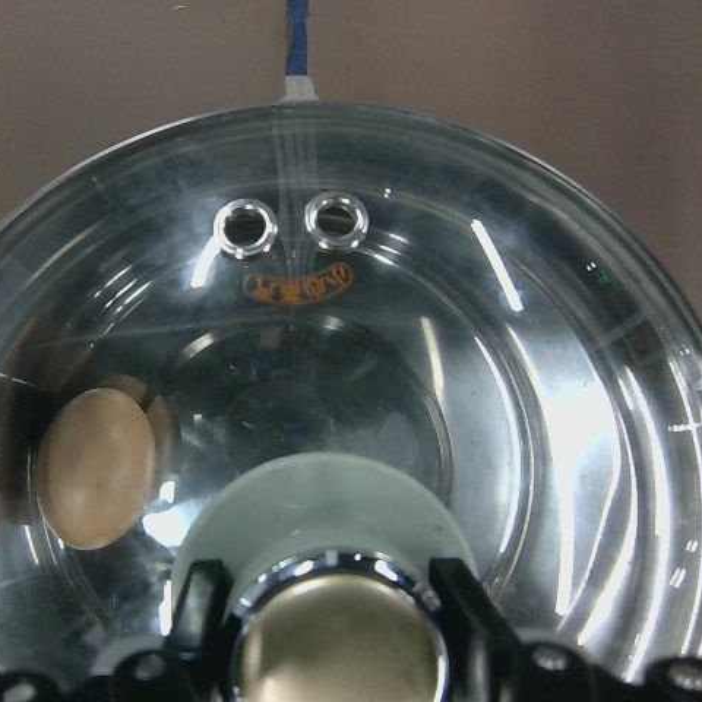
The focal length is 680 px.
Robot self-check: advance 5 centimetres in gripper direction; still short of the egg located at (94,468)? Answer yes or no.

Yes

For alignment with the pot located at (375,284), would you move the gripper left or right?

Right

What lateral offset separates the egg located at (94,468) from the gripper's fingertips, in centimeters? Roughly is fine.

8 centimetres left

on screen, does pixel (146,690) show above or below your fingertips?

Below

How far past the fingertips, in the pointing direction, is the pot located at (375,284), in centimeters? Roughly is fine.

10 centimetres

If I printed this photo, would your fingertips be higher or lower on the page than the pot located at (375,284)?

Lower

